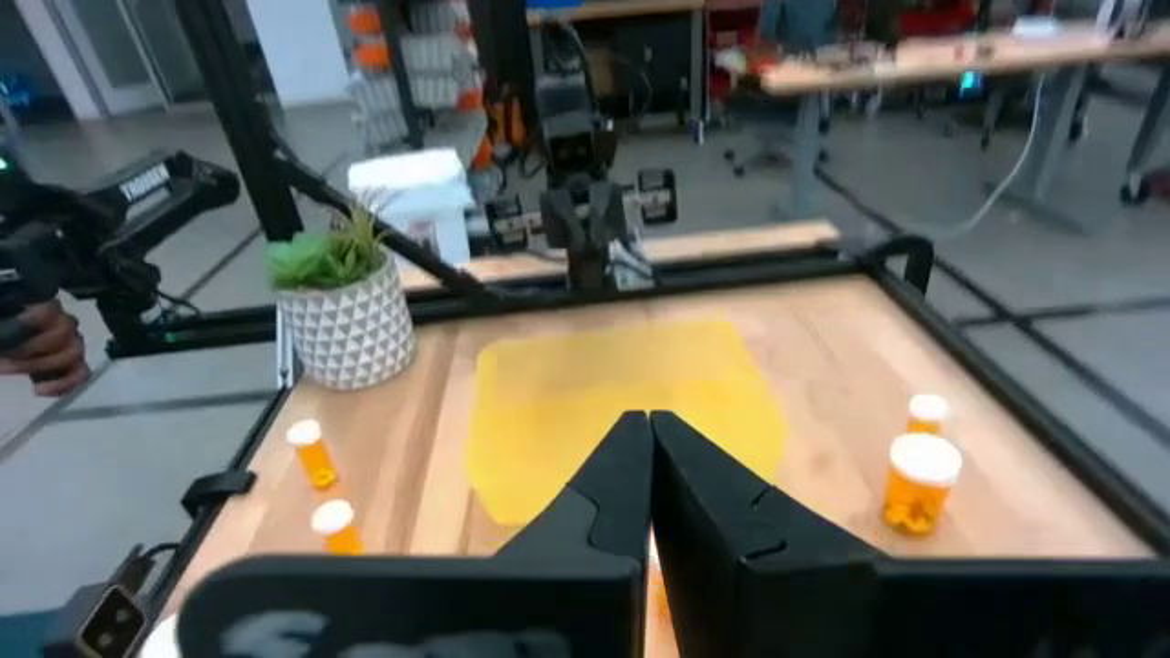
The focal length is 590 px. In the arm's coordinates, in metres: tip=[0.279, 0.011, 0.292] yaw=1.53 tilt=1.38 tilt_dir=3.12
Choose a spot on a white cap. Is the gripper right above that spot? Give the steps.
White cap: pixel (924, 456)
Going straight down, the gripper lands: below the image
Gap right in the image ≈ 0.198 m
Gap up in the image ≈ 0.225 m
Image right, in the arm's axes = (cos(yaw), sin(yaw)) = (cos(1.53), sin(1.53)) = (0.041, 0.999)
Image up, in the arm's axes = (-sin(yaw), cos(yaw)) = (-0.999, 0.041)
Move = gap right × image right + gap up × image up = 0.198 × (0.041, 0.999) + 0.225 × (-0.999, 0.041) = (-0.217, 0.207) m
Target = tip + move = (0.279, 0.011) + (-0.217, 0.207) = (0.062, 0.218) m
Distance to move = √((-0.217)² + 0.207²) = 0.300 m
Lined up (within 0.02 m)? 0.300 ≥ 0.02, so no
